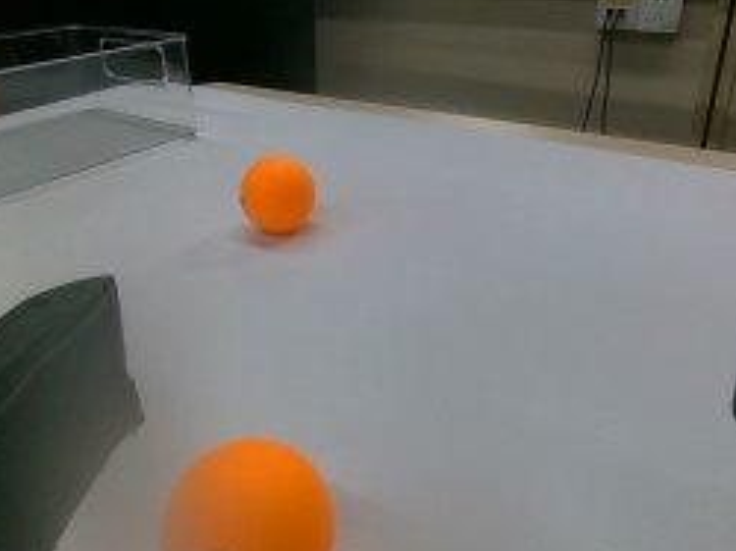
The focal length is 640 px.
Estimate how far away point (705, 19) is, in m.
1.325
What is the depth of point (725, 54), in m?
1.333
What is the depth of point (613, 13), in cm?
138.9
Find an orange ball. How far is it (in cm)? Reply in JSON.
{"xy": [278, 184], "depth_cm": 32.4}
